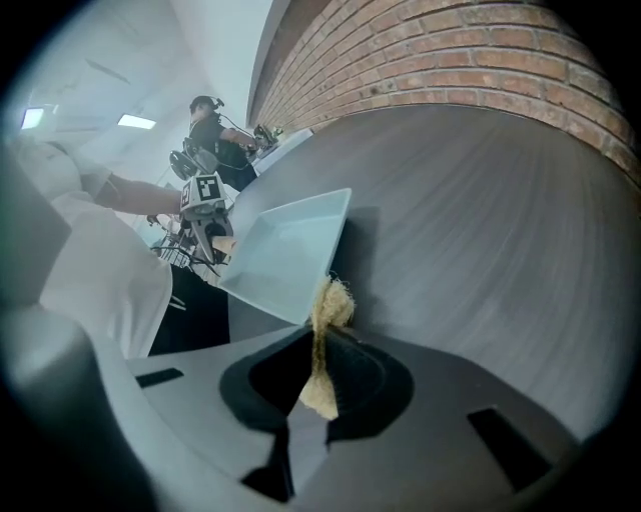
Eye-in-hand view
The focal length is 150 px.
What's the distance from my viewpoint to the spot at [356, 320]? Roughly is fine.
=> About 13 centimeters.
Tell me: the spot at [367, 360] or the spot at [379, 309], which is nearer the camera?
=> The spot at [367, 360].
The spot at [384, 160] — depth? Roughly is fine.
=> About 24 centimeters.
